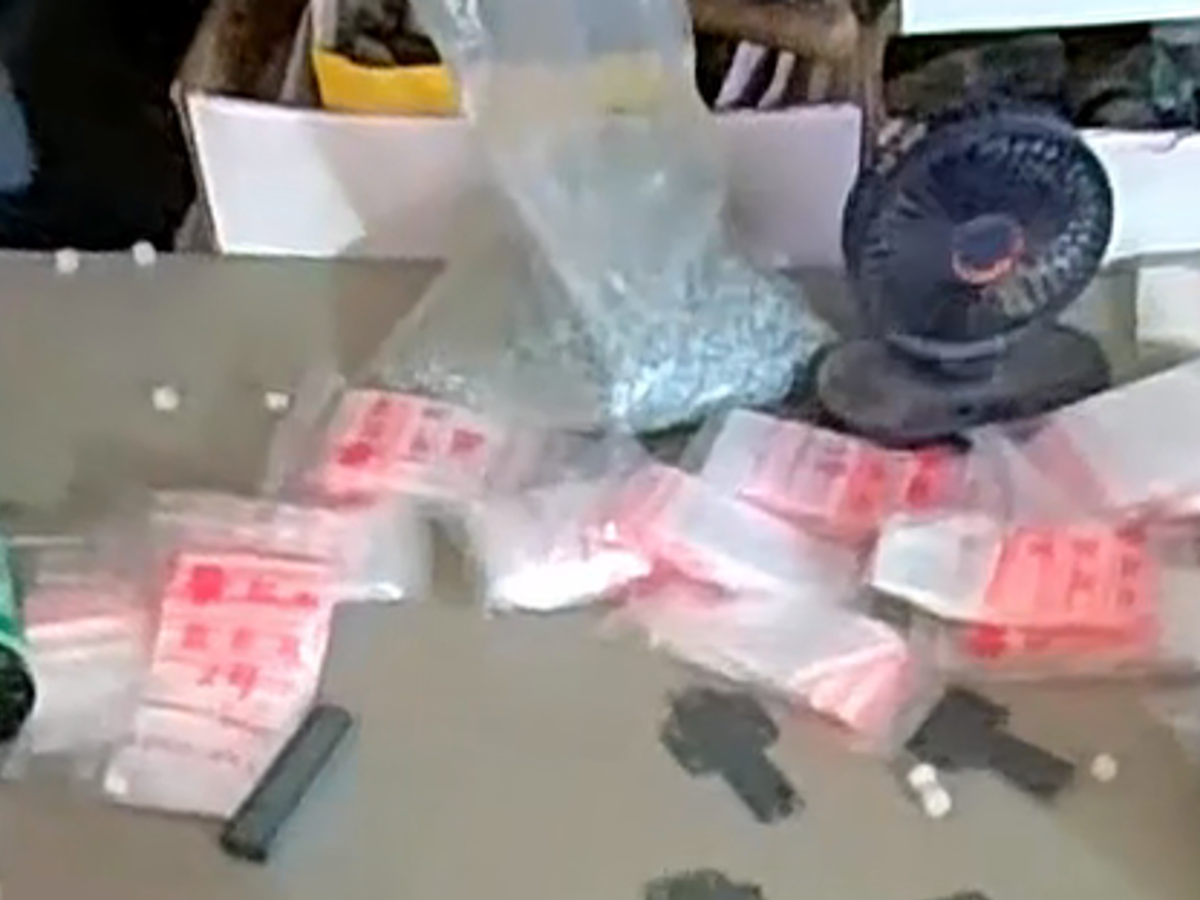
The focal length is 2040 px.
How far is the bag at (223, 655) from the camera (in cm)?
86.2
